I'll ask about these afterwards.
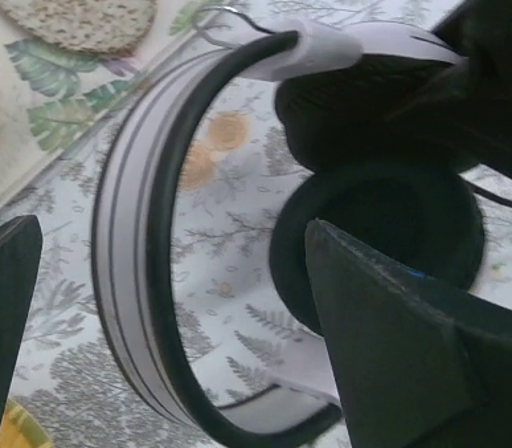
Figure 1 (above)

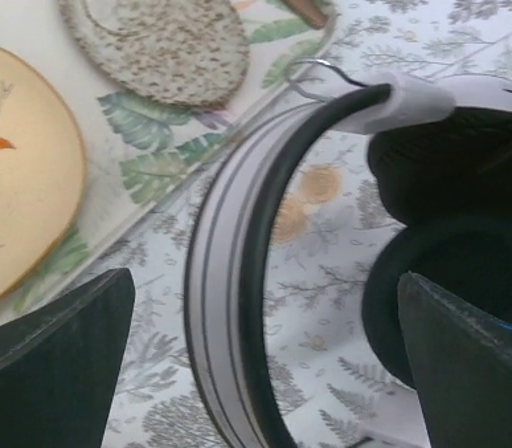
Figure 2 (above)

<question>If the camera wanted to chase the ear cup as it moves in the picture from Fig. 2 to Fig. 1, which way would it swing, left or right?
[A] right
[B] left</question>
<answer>[B] left</answer>
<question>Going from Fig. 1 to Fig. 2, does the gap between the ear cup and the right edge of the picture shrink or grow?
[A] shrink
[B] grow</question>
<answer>[A] shrink</answer>
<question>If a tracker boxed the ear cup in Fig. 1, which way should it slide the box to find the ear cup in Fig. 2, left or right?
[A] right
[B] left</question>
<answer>[A] right</answer>
